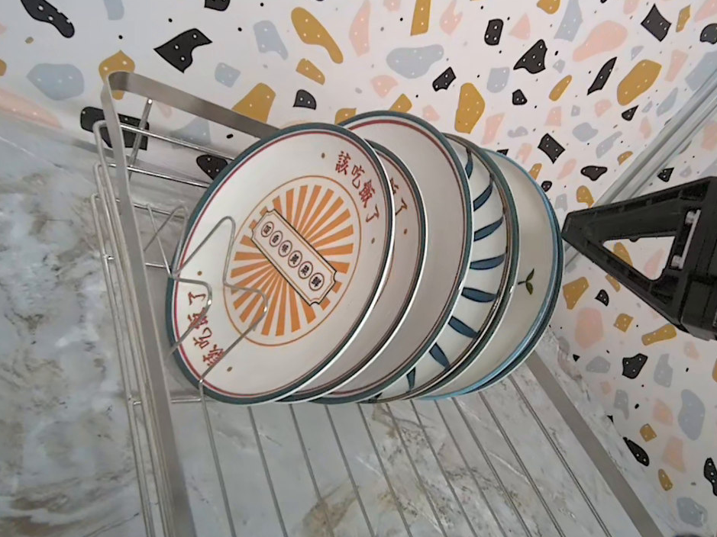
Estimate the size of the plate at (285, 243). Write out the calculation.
Actual size: about 17.8 cm
Opposite edges: (227, 400), (335, 127)
Size in the image = sqrt((335 - 227)^2 + (400 - 127)^2) = 294 px
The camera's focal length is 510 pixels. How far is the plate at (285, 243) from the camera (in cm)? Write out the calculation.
Depth = focal length * actual size / size in the image = 510 * 17.8 / 294 = 30.9 cm
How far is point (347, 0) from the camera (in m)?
0.490
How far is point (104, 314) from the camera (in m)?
0.342
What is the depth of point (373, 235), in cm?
30.9
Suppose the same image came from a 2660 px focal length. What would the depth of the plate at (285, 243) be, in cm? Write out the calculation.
Depth = focal length * actual size / size in the image = 2660 * 17.8 / 294 = 161.0 cm
